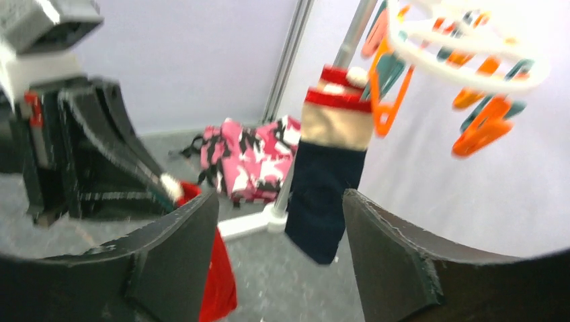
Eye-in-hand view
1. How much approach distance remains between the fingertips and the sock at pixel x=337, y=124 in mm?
135 mm.
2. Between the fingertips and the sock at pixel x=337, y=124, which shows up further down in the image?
The fingertips.
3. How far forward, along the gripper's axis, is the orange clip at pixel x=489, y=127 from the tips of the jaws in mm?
76 mm.
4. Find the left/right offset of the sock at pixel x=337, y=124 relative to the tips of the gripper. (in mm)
Right 57 mm.
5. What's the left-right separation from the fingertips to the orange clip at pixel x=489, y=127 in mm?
Right 157 mm.
